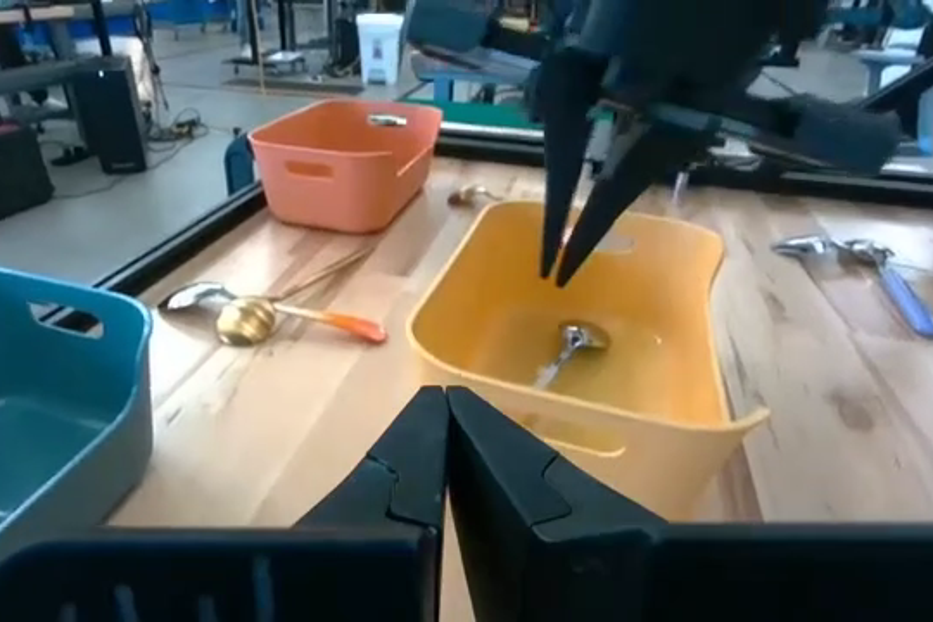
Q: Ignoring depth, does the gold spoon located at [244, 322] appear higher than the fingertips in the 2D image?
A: yes
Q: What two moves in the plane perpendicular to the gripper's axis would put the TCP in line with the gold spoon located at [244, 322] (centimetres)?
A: left: 11.2cm, then down: 7.6cm
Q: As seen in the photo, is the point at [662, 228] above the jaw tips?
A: yes
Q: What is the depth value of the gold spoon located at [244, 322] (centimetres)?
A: 37.5cm
